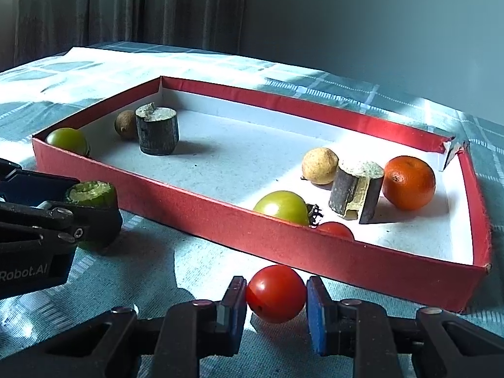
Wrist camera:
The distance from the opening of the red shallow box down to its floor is 3 centimetres.
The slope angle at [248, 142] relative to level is 1 deg.
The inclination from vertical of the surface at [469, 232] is 12 deg.
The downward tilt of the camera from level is 32 deg.
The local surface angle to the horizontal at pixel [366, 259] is 82 deg.
